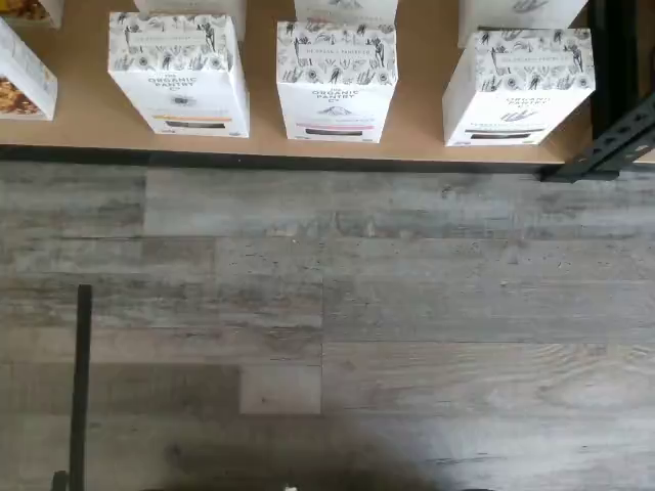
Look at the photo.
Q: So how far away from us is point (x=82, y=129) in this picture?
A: about 79.7 cm
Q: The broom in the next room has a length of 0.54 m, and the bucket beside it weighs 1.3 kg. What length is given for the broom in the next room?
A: The broom in the next room is 0.54 m long.
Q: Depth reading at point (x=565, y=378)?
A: about 83.0 cm
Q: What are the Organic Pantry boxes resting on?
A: The Organic Pantry boxes are resting on a tan shelf board with a black edge.
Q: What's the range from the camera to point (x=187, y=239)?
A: about 84.9 cm
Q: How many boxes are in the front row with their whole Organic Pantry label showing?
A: There are three such boxes in the front row.
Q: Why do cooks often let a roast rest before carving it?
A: So it keeps its juices
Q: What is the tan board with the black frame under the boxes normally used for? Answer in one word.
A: Storage
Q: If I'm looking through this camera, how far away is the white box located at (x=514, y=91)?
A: about 62.6 cm
